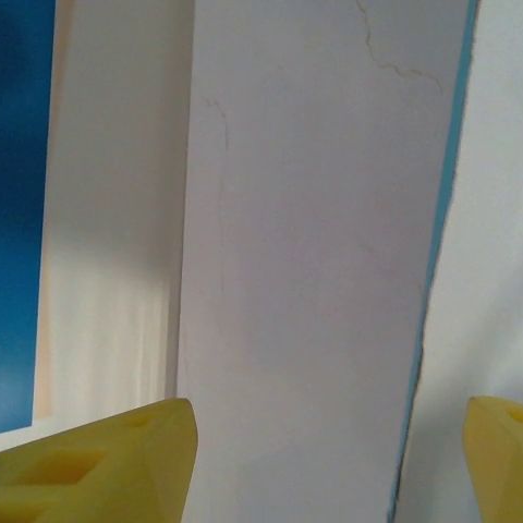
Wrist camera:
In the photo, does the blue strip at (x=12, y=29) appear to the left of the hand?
yes
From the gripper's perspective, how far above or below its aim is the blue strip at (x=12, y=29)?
up 9.2 cm
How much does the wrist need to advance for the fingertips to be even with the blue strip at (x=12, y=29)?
about 33.3 cm
